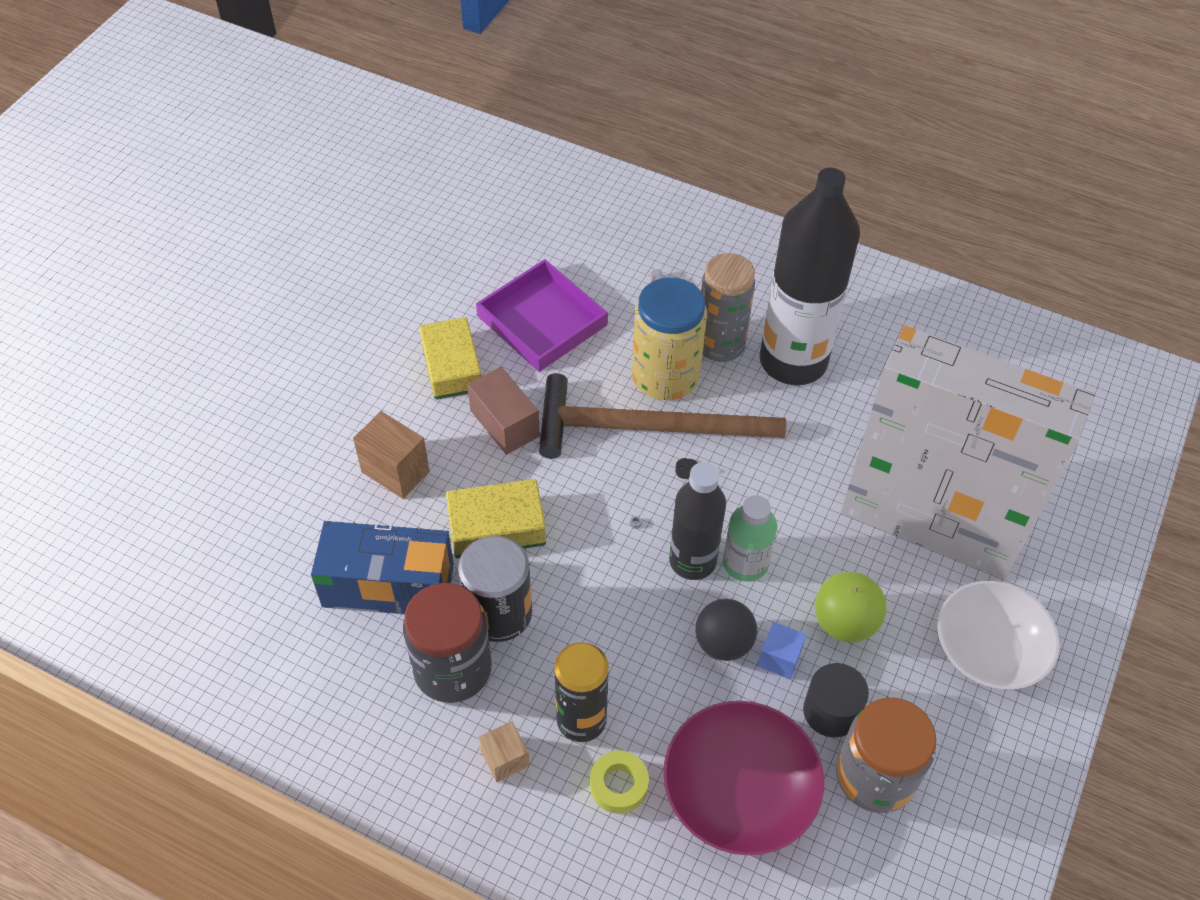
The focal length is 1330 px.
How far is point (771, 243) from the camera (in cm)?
179.9
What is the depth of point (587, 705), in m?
1.309
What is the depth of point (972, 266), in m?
2.861
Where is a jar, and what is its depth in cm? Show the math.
Position in the image: (886, 755)
Edge pixels: (847, 736), (924, 774)
Size in pixels = √((924 − 847)² + (774 − 736)²) = 86 px
Physical size ≈ 8.0 cm
Depth = focal length × physical size ÷ size in pixels = 1330 × 8.0 ÷ 86 = 123.7 cm
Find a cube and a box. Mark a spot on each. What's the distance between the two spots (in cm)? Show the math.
Cube: pixel (504, 751), depth ≈ 134.2 cm
Box: pixel (378, 565), depth ≈ 142.1 cm
Difference in the image plane ≈ 23.0 cm
Depth difference = 142.1 − 134.2 = 7.9 cm
Distance = √(difference in the image plane² + depth difference²) = √(23.0² + 7.9²) = 24.3 cm
